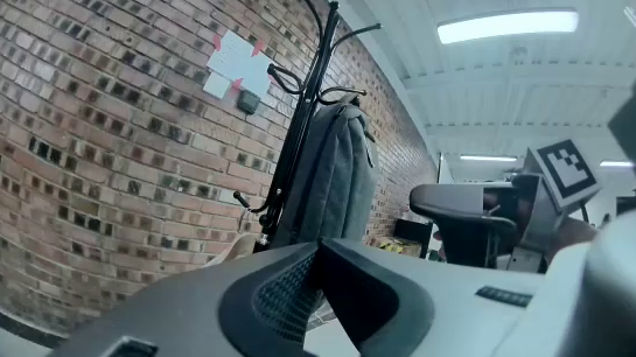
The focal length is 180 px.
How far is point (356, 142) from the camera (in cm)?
29.7
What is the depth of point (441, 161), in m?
1.430
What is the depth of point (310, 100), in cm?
46.3
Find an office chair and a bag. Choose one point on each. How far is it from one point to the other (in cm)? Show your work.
Office chair: pixel (467, 211), depth: about 12.2 cm
Bag: pixel (333, 176), depth: about 27.5 cm
Offset across the image: about 10.6 cm
Depth offset = 27.5 - 12.2 = 15.3 cm
Total distance = sqrt(offset across the image^2 + depth offset^2) = sqrt(10.6^2 + 15.3^2) = 18.6 cm
